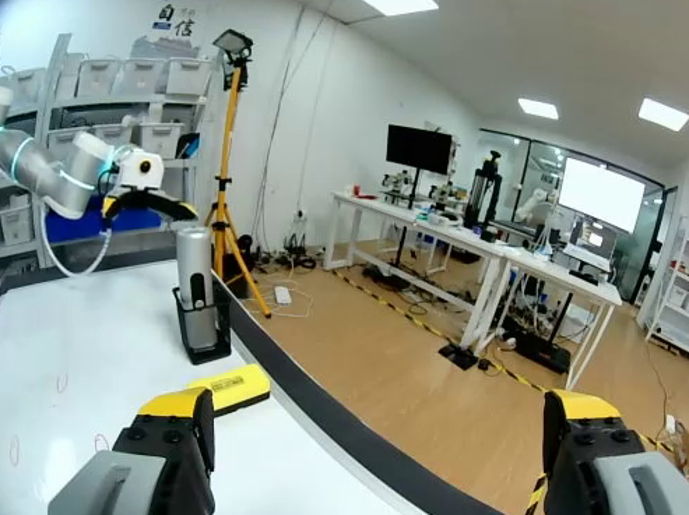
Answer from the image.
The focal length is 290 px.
[request] Check the photo: how much farther is pixel column 387, row 204 than pixel column 281, row 409 in meters?
[reply] 2.2
[request] Does the gap between the lens and pixel column 597, row 243 exceed 3 m? Return a boolean.
[reply] False
[request] farther from camera: pixel column 316, row 46 or pixel column 234, row 272?
[reply] pixel column 316, row 46
[request] Depth ordering question: pixel column 433, row 203 in front of pixel column 144, row 327 relative to the camera? Return a boolean.
[reply] False
[request] Pixel column 234, row 272 to pixel column 281, row 409, how far in meters?
[reply] 1.9
